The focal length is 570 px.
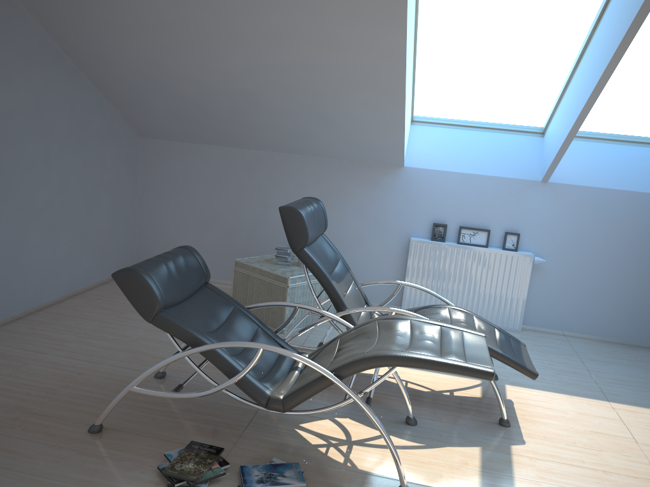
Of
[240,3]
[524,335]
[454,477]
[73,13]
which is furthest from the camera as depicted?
[524,335]

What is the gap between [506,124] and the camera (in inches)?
226

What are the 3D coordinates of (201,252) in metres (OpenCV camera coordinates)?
(-1.37, 0.10, 6.30)

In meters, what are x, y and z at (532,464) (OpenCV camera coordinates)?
(1.19, 1.27, 3.26)

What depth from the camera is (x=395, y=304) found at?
5.98 meters

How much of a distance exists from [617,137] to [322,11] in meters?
3.43

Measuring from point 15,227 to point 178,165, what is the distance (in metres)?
2.02

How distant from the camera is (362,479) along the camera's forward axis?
2.96 m

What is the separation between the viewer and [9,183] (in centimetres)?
438

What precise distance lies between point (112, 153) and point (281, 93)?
203cm

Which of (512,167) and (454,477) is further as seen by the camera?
(512,167)

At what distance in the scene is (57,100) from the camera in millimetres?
4808

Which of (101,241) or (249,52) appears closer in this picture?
(249,52)

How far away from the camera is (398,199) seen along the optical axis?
5.79 metres

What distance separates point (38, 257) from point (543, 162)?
4.70 meters

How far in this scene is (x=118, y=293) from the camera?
562 cm

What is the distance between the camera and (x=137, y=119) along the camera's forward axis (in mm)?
5782

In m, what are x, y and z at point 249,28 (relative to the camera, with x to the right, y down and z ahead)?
(-0.54, -1.54, 4.05)

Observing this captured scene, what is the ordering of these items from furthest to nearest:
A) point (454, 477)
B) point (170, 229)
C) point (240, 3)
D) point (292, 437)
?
point (170, 229)
point (240, 3)
point (292, 437)
point (454, 477)

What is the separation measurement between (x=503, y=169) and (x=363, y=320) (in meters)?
2.43

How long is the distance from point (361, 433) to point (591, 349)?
9.91ft

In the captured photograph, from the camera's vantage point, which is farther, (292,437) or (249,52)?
(249,52)

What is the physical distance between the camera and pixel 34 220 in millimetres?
4715
